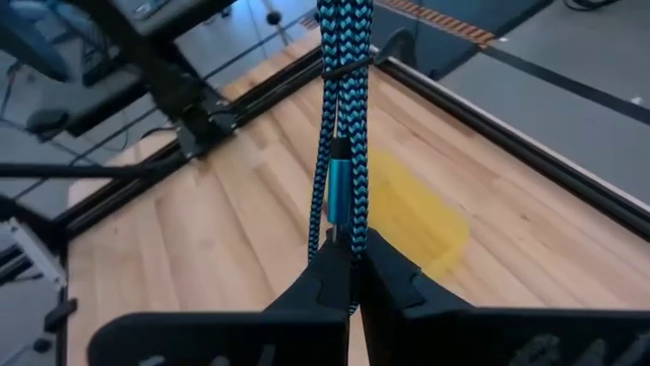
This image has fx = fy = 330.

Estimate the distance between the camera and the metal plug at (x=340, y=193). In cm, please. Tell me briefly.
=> 9.4cm or so.
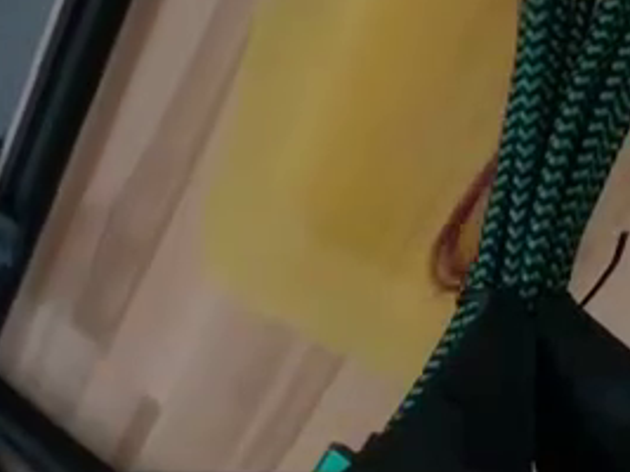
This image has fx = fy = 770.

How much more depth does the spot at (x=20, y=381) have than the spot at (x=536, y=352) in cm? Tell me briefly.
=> Around 39.3cm deeper.
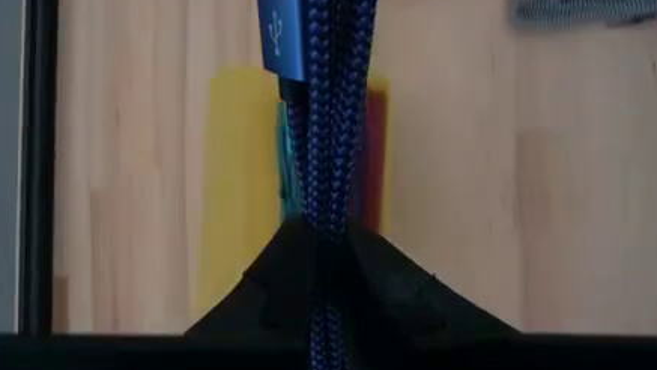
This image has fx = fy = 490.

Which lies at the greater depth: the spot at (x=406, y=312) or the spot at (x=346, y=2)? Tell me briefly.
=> The spot at (x=346, y=2) is farther.
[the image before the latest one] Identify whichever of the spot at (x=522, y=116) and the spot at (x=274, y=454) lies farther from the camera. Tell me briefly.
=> The farther one is the spot at (x=274, y=454).
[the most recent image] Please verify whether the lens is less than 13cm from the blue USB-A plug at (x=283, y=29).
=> Yes
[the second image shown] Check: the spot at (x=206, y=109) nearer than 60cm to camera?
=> Yes
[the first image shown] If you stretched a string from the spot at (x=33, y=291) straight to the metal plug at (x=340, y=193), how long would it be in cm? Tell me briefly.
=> Estimated: 245.9cm.
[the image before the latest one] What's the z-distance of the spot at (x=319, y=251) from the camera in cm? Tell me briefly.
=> Its depth is about 36.7cm.
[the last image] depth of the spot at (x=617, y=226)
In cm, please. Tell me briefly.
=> It's roughly 34.9cm from the lens.
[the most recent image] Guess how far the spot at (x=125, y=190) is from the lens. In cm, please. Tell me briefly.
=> Approximately 40.6cm.
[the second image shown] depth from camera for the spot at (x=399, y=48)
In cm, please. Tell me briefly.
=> Around 32.6cm.
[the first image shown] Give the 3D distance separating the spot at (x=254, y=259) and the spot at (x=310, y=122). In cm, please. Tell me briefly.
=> I'd say 28.8cm.
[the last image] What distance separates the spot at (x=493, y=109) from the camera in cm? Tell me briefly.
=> It's 36.1cm away.
